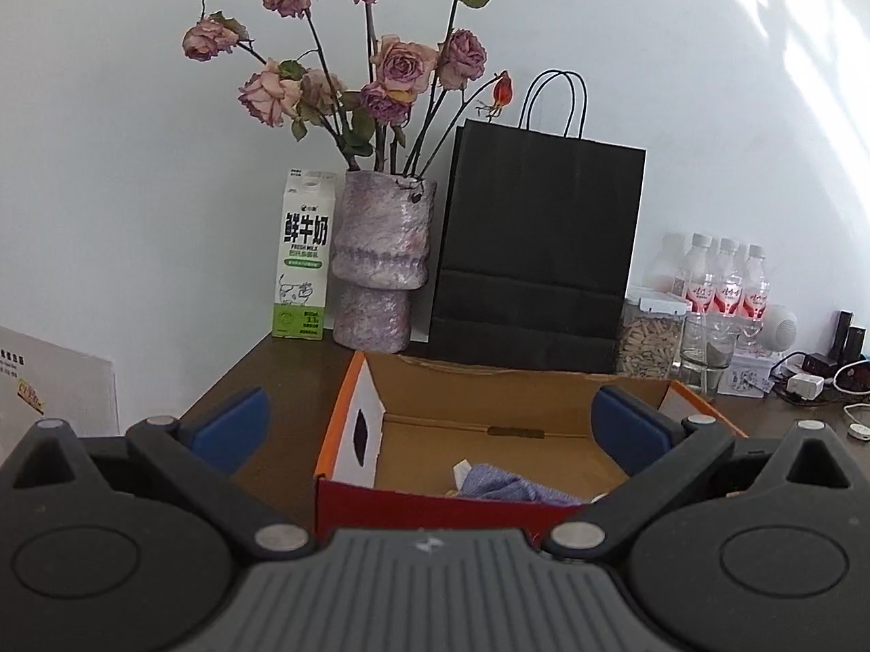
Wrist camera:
The milk carton located at (308, 192) is approximately seven centimetres in width.
The black paper bag has a depth from the camera of sixty-six centimetres.
The longest side of the milk carton located at (308, 192) is approximately twenty-three centimetres.
